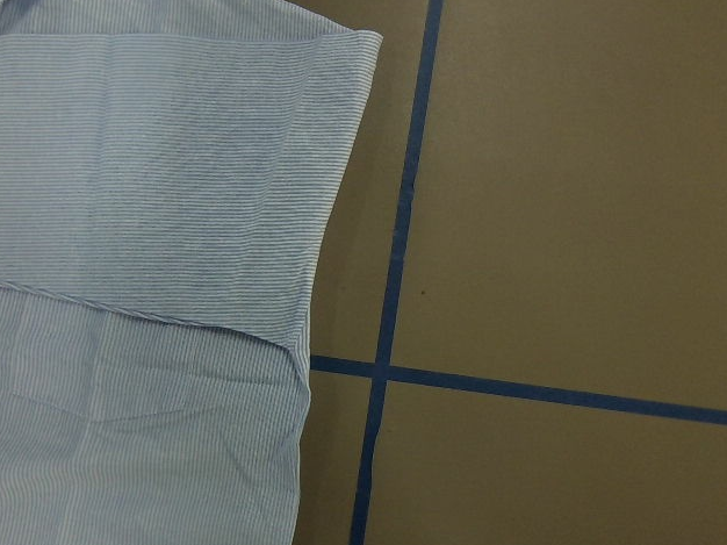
depth from camera for the spot at pixel column 473, row 172
Use inches. Return JSON.
Answer: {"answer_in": 14.8}
Checking: how far is the spot at pixel column 720, row 282 from my camera right now, in inches? Return JSON.
Answer: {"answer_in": 14.9}
depth of the spot at pixel column 488, row 20
Use inches. Return JSON.
Answer: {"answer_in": 15.1}
What depth would a depth sensor at the camera report for the spot at pixel column 192, row 421, in inches? Return JSON.
Answer: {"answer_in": 13.8}
how far away is the spot at pixel column 549, row 99 from the camera in this shot
Use inches. Return JSON.
Answer: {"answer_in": 15.0}
How far back from the lens is the spot at pixel column 225, row 444, in inches? Return JSON.
Answer: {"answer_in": 13.8}
How far away does the spot at pixel column 9, row 72 sit from the point where this was shot, in inches? Return JSON.
Answer: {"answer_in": 14.2}
